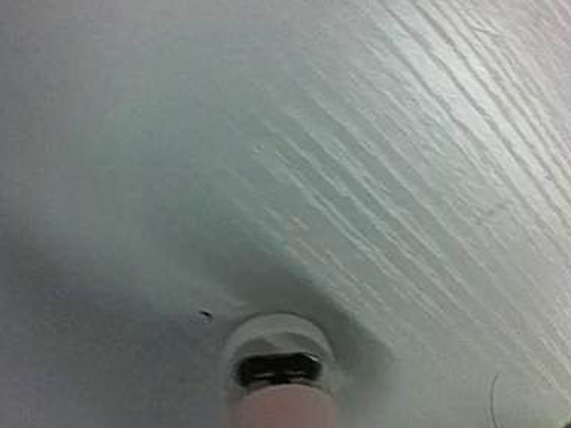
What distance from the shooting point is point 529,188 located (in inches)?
4.66

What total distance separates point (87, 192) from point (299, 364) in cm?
6.3

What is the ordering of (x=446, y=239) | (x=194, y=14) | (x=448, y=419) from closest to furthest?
(x=194, y=14) → (x=446, y=239) → (x=448, y=419)

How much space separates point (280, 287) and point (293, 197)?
0.073ft

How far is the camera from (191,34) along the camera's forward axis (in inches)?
3.98

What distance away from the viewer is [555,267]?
4.99 inches

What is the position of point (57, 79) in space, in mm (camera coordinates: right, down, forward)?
(-49, -29, 101)

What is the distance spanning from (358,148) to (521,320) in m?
0.069

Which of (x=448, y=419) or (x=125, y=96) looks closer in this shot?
(x=125, y=96)

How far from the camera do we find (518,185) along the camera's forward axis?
0.386ft

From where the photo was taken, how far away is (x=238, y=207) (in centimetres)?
11.4

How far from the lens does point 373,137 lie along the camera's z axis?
0.365 ft

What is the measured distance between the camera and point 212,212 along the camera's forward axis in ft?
0.375

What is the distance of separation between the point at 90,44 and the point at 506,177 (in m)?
0.099

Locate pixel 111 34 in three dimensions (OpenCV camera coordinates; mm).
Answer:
(-36, -38, 99)

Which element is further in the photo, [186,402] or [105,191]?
[186,402]

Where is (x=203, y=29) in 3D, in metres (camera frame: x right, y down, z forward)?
(-0.017, -0.038, 0.101)

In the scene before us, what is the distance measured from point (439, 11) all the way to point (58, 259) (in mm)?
103

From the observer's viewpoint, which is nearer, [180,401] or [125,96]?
[125,96]

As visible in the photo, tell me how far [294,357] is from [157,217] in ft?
0.149

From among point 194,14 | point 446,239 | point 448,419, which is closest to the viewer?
point 194,14

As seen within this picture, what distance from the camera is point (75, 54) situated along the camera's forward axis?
0.100 metres

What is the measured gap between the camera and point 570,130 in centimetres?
11.4
